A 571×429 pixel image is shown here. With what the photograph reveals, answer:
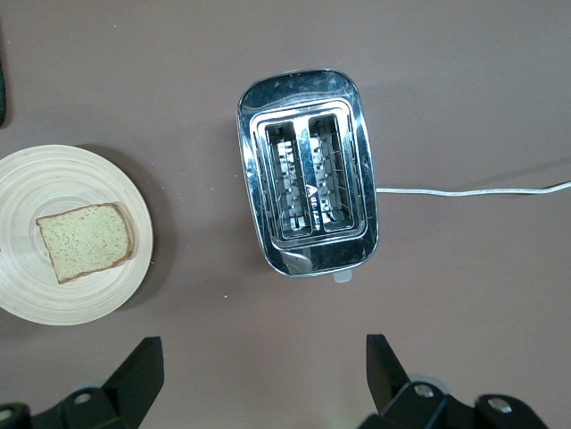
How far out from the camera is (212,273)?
625mm

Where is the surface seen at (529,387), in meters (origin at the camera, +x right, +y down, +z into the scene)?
(0.463, 0.328, 0.655)

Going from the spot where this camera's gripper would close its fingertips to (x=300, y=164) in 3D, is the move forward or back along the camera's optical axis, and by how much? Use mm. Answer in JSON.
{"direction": "forward", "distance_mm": 252}

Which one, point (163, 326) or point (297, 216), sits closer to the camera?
point (297, 216)

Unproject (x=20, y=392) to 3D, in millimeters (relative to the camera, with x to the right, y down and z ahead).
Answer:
(-516, 341, 661)

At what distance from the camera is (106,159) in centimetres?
59.8

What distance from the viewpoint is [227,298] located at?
631mm

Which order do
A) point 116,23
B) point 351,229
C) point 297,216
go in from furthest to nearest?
point 116,23
point 297,216
point 351,229

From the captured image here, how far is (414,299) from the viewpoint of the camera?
2.068 ft

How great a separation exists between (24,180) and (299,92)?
492 millimetres

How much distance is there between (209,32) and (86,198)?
34.9cm

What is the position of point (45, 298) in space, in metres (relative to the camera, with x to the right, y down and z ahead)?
(-0.432, 0.148, 0.608)

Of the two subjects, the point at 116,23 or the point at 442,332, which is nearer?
the point at 116,23

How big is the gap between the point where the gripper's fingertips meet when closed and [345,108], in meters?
0.31

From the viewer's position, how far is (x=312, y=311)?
634 millimetres

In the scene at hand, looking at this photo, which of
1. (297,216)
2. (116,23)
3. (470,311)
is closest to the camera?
(297,216)

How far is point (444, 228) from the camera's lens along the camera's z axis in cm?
61.1

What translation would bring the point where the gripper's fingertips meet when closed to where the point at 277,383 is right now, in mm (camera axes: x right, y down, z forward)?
(-10, 260, 492)

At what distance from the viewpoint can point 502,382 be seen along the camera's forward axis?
65.3 centimetres

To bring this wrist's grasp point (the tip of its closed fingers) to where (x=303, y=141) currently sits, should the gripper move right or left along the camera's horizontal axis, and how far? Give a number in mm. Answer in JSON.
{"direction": "right", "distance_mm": 30}

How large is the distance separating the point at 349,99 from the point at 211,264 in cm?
37.7

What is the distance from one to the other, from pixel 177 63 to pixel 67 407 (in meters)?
0.58

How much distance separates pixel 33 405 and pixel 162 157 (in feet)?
1.79

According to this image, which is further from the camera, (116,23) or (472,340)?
(472,340)

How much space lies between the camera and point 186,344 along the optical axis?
25.41 inches

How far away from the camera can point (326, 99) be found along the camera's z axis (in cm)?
40.1

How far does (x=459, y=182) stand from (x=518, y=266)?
0.19 metres
